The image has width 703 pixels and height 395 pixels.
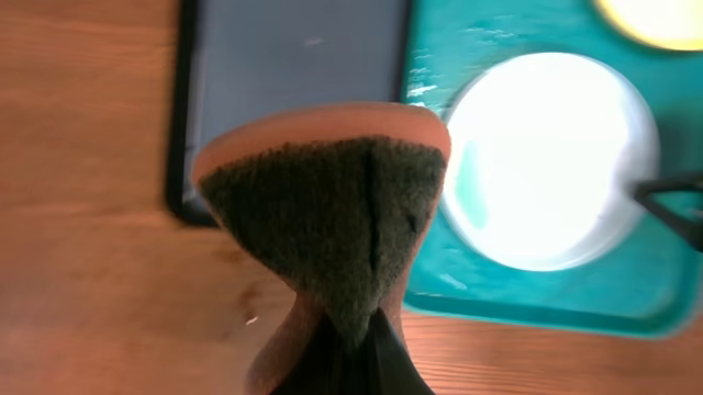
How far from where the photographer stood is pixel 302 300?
0.09 meters

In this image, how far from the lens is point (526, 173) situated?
0.32 m

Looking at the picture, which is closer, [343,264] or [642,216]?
[343,264]

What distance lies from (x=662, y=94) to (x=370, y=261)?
38.1 cm

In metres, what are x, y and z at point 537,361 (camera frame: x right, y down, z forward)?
(0.181, 0.161, 0.348)

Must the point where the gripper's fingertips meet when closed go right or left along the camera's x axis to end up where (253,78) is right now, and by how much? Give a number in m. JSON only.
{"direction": "left", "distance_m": 0.086}

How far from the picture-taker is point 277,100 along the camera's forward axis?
311 millimetres

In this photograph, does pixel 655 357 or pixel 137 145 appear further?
pixel 655 357

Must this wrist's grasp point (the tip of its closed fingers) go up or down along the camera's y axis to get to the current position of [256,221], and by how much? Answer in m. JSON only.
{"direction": "up", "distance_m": 0.028}

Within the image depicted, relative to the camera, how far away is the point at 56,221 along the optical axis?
32.0cm

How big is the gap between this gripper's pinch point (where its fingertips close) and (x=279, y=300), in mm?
255

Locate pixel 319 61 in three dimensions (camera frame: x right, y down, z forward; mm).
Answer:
(-29, -118, 308)

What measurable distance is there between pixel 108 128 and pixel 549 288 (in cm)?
43.0

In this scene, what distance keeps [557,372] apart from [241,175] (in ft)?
1.29

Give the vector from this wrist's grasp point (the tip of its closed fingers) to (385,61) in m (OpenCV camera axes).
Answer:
(0.029, -0.152, 0.214)

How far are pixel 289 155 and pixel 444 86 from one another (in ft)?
0.89

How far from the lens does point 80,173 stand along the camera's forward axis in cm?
31.7

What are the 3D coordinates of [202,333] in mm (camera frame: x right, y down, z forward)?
(-141, 127, 334)

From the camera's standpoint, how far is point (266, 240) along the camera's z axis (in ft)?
0.27

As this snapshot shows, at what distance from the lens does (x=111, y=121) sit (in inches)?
12.34

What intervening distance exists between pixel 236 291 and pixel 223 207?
27.3 cm

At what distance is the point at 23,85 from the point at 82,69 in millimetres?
53

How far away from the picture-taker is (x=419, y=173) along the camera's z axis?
0.08m

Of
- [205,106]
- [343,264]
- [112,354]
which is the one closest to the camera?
[343,264]

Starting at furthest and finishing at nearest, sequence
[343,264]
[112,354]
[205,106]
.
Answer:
1. [112,354]
2. [205,106]
3. [343,264]

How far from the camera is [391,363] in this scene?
0.209 feet
